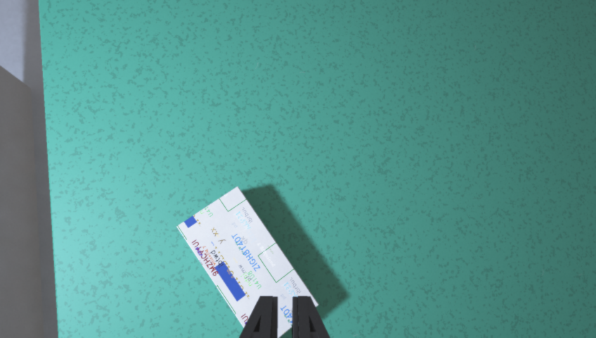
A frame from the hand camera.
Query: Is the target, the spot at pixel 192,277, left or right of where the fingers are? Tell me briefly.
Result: Hmm, left.
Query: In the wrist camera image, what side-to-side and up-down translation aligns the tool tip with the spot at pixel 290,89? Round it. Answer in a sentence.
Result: Shift it 0cm to the right and 1cm up.
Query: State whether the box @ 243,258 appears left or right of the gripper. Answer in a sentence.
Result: I'm going with left.
